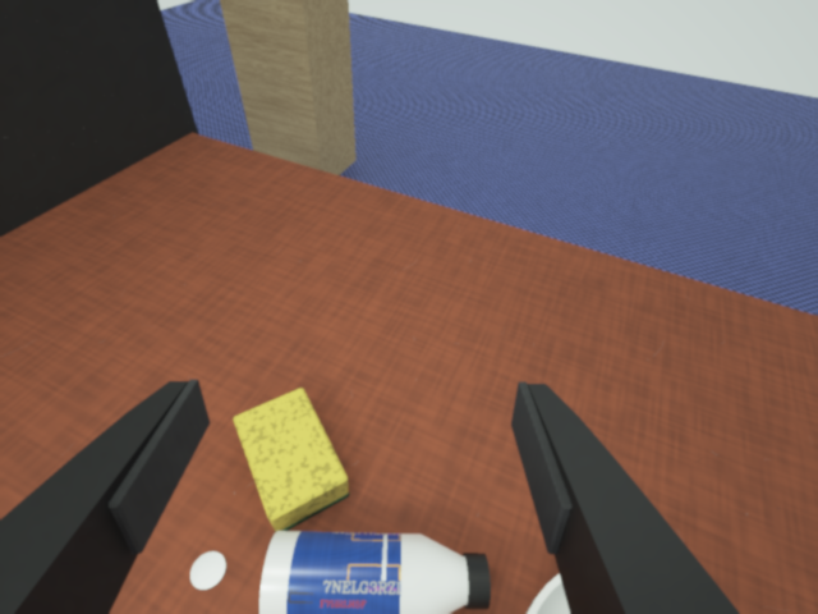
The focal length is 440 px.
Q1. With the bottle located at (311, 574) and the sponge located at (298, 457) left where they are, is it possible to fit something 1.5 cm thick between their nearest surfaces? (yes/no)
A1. no

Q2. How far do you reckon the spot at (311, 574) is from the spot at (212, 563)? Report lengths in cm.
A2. 8.9 cm

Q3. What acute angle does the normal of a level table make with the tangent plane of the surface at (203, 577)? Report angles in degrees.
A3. 90°

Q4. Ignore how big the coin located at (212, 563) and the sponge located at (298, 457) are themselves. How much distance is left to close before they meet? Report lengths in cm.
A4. 3.5 cm

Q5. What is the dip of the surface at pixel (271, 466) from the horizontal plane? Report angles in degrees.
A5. 0°

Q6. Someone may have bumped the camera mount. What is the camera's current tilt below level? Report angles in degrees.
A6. 47°

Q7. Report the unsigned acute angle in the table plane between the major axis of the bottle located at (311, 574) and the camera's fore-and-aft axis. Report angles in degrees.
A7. 88°

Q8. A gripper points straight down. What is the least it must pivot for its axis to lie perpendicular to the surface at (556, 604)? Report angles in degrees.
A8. 63°

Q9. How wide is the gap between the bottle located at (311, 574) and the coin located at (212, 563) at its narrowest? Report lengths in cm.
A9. 3.7 cm

